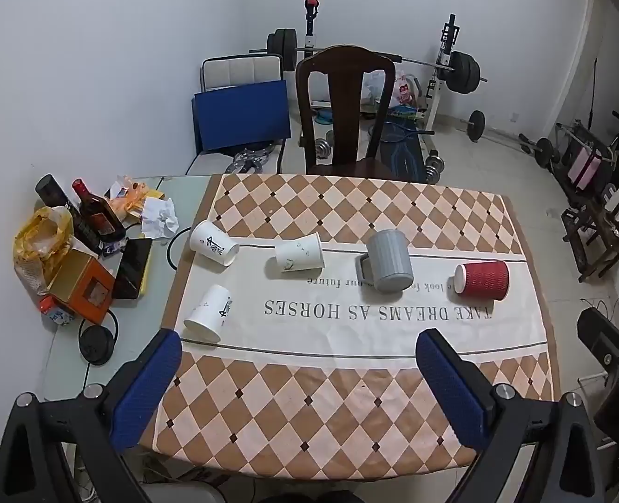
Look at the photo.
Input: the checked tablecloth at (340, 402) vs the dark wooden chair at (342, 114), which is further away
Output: The dark wooden chair.
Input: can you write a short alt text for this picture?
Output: a robot's two grippers reach over a diamond-patterned tablecloth with several cups on it, with weights in the background.
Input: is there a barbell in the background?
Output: yes, there's a barbell on a rack behind the chair.
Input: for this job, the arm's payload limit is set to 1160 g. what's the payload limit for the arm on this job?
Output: 1160 g
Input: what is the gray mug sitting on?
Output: the tablecloth
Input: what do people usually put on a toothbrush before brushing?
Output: toothpaste
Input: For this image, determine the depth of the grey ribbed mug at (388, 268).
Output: 51.0 cm.
